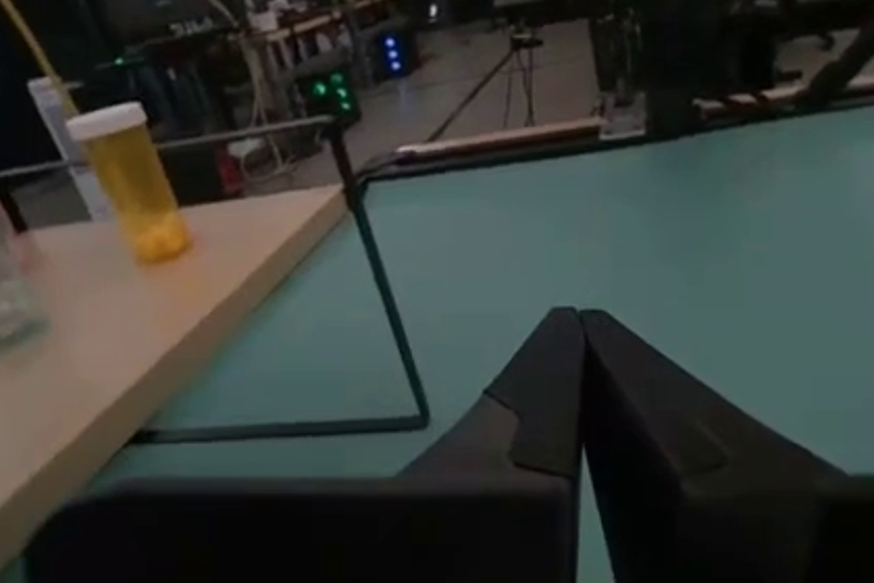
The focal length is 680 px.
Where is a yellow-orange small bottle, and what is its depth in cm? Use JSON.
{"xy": [132, 175], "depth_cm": 26.5}
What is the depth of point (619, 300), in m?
0.453
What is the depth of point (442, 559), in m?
0.036
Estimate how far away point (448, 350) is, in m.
0.443
